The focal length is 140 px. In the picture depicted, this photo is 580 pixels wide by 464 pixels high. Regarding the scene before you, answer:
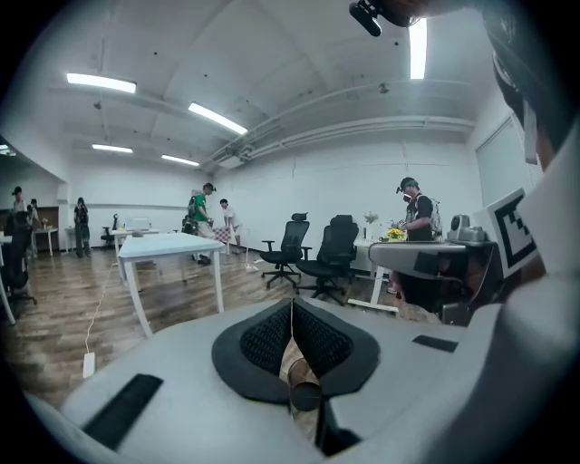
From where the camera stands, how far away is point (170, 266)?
6.987 feet

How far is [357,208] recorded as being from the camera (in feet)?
7.903

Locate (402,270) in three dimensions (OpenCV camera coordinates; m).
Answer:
(0.116, 0.040, 0.115)

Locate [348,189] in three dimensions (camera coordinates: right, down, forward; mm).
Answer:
(1131, -819, 2491)

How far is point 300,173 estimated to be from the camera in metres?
3.076

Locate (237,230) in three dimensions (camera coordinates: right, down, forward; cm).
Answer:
(-149.6, -2.8, 372.4)

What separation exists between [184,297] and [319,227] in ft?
8.556

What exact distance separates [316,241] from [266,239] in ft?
4.651

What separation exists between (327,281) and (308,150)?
2868 millimetres

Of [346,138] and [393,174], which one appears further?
[346,138]

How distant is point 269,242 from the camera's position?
2.206 metres

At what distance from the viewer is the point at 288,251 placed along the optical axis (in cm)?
223.7

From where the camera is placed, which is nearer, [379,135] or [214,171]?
[379,135]

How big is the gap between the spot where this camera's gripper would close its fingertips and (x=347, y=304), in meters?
1.672

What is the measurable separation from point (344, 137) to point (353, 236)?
2.225 metres

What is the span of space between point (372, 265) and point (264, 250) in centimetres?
266.9

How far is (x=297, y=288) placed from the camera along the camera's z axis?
172.9 cm

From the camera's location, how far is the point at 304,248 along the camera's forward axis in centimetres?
174.7

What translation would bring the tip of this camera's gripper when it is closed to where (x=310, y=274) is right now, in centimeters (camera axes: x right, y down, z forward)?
(20.4, 40.3, 130.5)

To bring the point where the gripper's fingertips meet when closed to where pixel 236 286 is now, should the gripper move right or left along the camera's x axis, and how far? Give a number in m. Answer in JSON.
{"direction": "left", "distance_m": 0.767}

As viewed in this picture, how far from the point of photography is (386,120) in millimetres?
1515

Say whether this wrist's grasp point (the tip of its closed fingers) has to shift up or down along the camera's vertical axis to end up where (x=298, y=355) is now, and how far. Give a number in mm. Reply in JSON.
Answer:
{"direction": "down", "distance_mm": 843}

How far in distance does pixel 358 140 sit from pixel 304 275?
287.3cm

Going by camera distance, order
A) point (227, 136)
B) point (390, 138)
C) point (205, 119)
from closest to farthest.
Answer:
point (390, 138), point (205, 119), point (227, 136)

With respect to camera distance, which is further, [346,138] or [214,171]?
[214,171]

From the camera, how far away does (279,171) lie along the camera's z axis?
3389 mm

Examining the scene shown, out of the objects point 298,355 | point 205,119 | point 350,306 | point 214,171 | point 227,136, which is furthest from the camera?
point 214,171
